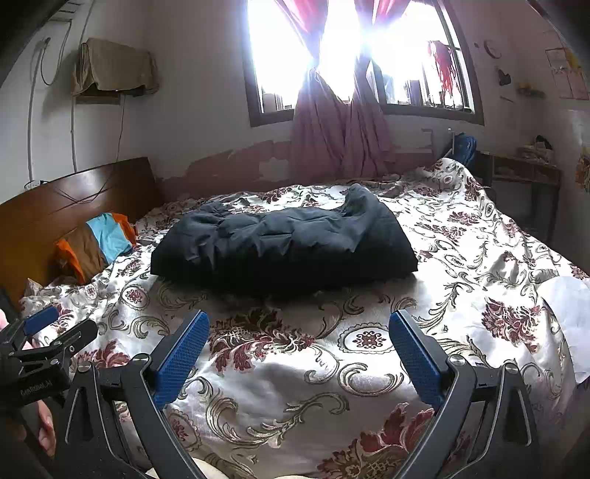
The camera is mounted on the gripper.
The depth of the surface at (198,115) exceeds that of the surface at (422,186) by 18 cm.
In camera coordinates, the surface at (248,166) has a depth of 144 cm.
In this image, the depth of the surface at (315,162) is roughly 135 cm.
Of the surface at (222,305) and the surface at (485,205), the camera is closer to the surface at (222,305).
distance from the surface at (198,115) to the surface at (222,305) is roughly 148 cm
